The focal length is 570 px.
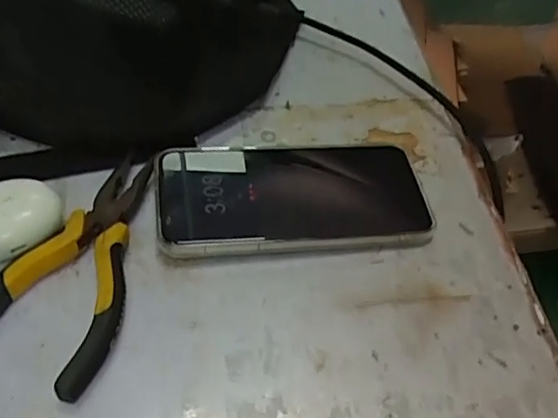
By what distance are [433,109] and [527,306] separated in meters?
0.168

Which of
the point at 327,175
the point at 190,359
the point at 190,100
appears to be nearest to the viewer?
the point at 190,359

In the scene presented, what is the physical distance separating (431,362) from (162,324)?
141mm

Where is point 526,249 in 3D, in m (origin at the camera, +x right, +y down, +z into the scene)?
(0.543, 0.090, 1.269)

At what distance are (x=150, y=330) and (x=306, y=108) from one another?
0.663 feet

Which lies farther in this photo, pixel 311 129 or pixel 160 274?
pixel 311 129

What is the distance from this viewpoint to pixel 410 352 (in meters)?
0.299

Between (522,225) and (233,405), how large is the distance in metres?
1.134

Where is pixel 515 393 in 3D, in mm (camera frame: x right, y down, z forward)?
(119, 93, 288)

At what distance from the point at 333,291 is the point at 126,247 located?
11.8cm

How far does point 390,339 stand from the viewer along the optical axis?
0.303 meters

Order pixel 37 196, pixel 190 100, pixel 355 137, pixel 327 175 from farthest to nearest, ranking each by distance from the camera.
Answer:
pixel 190 100
pixel 355 137
pixel 327 175
pixel 37 196

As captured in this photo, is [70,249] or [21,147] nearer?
[70,249]

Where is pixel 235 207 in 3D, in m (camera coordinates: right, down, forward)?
(-0.025, -0.001, 0.334)

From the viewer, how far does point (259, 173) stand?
350mm

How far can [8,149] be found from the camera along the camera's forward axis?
36.8 cm

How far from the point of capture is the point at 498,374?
0.294m

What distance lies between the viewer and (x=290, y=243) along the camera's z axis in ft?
1.059

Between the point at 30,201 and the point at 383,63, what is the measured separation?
0.276 metres

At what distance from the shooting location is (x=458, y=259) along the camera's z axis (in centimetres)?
34.1

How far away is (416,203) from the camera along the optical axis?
1.137ft

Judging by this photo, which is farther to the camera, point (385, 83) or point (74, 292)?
point (385, 83)

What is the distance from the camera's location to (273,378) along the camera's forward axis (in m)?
0.280
